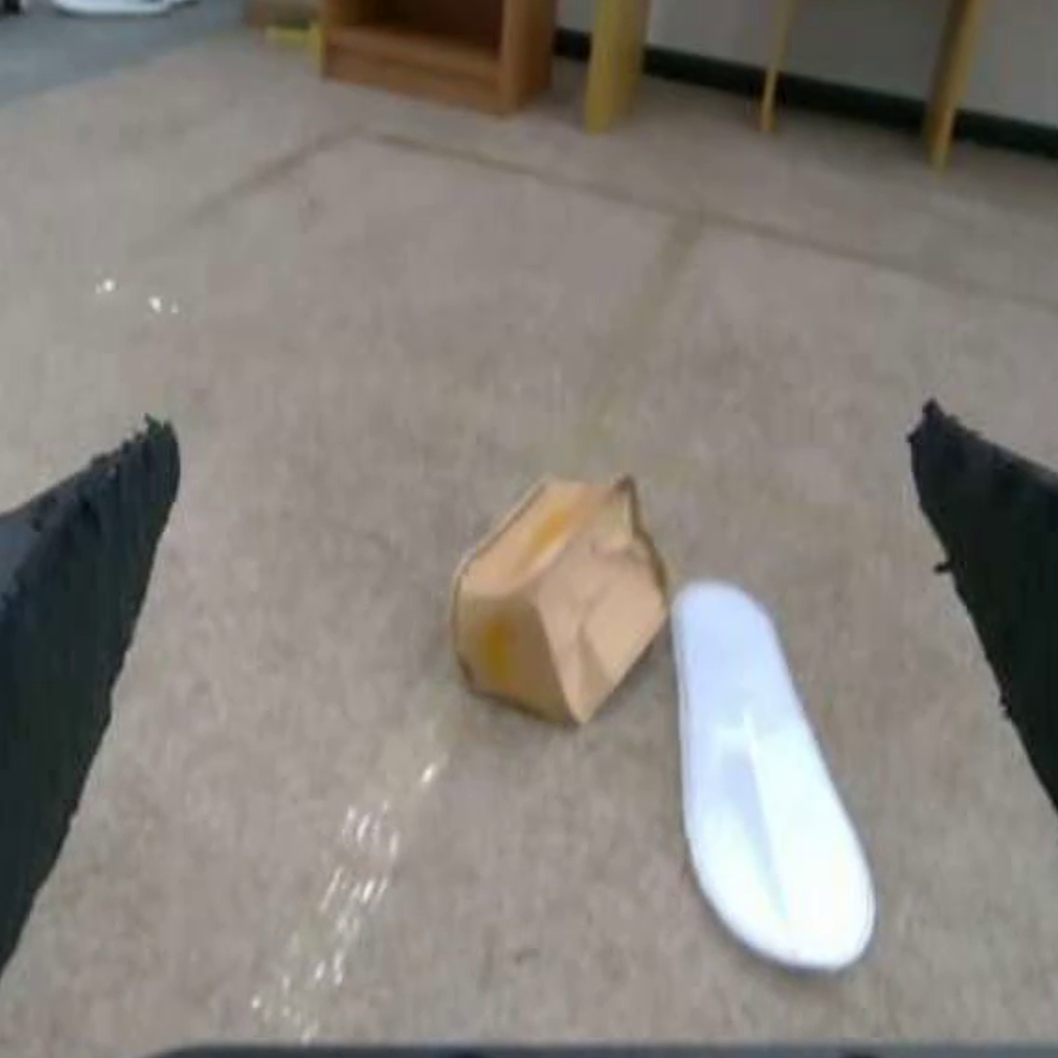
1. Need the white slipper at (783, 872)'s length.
10 inches
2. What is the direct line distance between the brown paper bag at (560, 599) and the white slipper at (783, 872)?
7 inches
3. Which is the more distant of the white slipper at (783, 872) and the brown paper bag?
The brown paper bag
